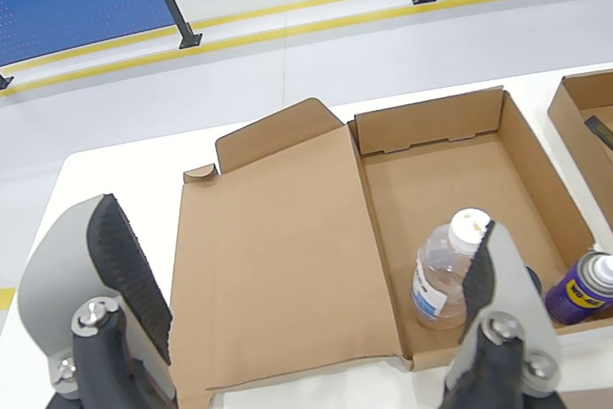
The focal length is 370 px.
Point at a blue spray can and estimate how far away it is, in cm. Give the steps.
Position in the image: (588, 281)
Endpoints: (570, 267), (605, 309)
Size in the image = sqrt((605 - 570)^2 + (309 - 267)^2) = 55 px
Physical size ≈ 4.7 cm
Distance from the camera = focal length * physical size / size in the image = 370 * 4.7 / 55 = 31.6 cm
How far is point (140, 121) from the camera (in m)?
1.968
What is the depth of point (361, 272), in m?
0.389
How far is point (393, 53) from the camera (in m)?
1.957
